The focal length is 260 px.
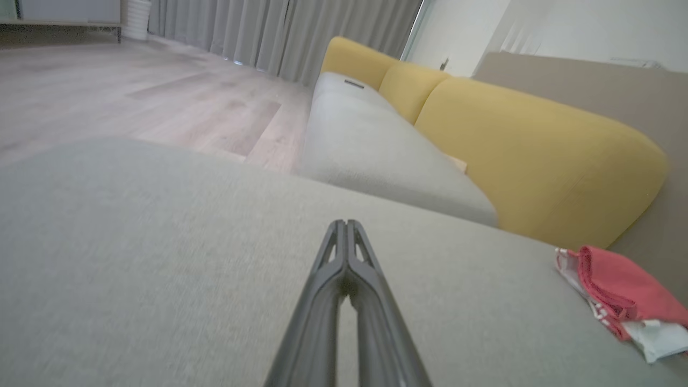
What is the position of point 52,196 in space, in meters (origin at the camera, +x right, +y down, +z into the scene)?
(-0.276, -0.008, 0.235)

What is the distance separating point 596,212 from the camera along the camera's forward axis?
67.8 cm

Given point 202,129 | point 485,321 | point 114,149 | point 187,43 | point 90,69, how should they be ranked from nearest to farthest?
point 485,321, point 114,149, point 202,129, point 90,69, point 187,43

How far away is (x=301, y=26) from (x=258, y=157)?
8.891 ft

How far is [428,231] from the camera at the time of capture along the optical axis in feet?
1.337

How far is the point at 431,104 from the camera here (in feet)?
4.962

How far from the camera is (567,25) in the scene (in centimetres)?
142.2

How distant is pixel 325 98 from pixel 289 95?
151.9 centimetres

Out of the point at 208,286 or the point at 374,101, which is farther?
the point at 374,101

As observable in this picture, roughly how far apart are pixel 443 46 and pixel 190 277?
272.2 centimetres

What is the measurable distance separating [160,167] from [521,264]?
21.53 inches

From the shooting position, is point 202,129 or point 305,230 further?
point 202,129

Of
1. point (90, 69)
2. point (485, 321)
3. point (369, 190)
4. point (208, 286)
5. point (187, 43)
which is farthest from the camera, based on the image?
point (187, 43)

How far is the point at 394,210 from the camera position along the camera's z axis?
1.441 feet

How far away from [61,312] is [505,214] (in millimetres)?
946

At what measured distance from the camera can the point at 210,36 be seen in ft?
10.228

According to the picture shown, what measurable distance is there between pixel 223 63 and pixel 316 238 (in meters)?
3.368

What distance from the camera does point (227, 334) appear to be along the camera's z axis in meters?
0.183

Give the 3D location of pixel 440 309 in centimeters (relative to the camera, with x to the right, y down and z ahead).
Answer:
(9.9, 10.7, 26.8)

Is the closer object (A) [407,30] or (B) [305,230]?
(B) [305,230]

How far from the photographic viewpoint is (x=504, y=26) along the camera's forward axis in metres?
1.591

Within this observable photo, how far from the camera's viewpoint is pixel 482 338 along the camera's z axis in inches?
10.04

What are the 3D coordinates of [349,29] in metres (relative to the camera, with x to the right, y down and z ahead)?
(0.073, -2.184, 3.206)
